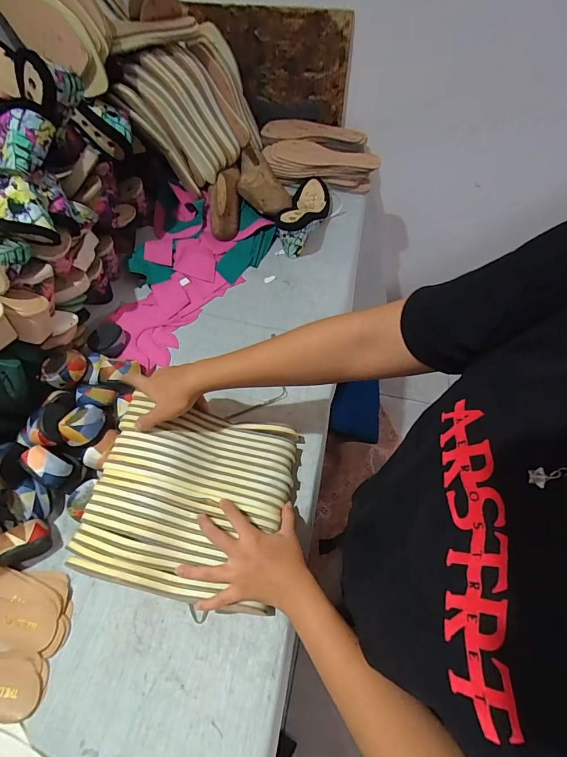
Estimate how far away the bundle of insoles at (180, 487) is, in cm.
49.7
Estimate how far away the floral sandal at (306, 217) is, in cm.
78.3
